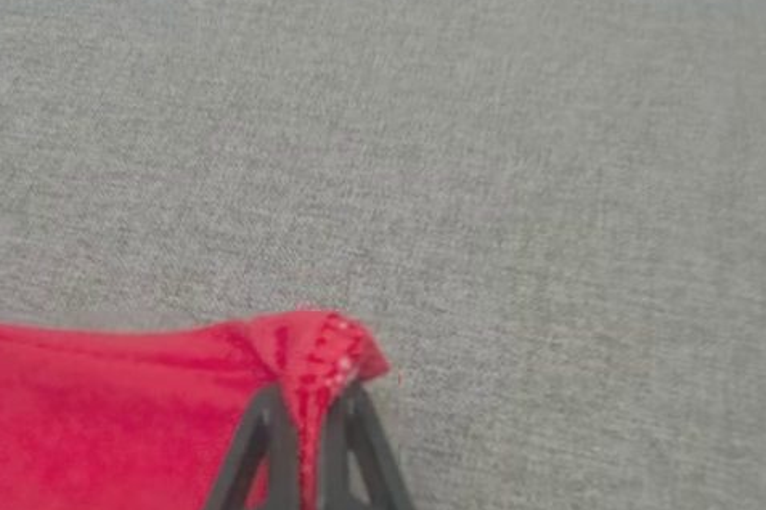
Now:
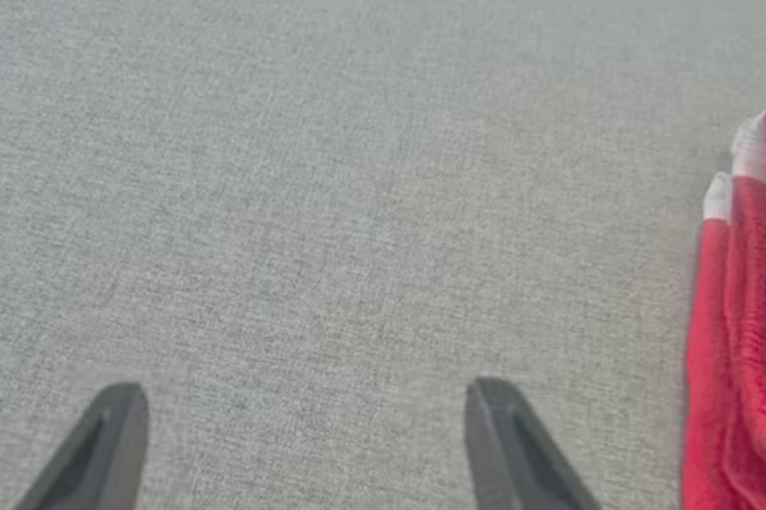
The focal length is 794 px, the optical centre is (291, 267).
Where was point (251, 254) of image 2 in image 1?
[524, 328]
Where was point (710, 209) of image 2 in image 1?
out of view
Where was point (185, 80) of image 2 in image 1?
[370, 46]
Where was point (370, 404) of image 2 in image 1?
out of view
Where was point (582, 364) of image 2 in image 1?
out of view
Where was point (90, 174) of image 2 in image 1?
[247, 198]
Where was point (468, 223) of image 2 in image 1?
out of view
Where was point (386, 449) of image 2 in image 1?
out of view
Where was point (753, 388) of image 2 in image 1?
out of view
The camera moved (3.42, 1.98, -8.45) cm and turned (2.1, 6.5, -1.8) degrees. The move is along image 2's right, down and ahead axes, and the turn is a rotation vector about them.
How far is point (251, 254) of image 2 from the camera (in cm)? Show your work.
In image 1: (524, 328)
Lens distortion: small
With the camera's turn undone = (524, 328) rotated by (-2.1, -6.5, 1.8) degrees = (427, 361)
Disparity in x = 427 - 251 = 176 px
Pixels from centre = 427 - 291 = 136 px
Depth = (focal length · move right - pixels from centre · move ahead) / disparity = (794 · 3.42 - 136 · (-8.45)) / 176 = (2715.48 - (-1149.2)) / 176 = 3864.68 / 176 = 22.0 cm
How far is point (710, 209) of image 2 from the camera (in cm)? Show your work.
In image 1: out of view, so can't triangulate
Depth ≈ 23.1 cm
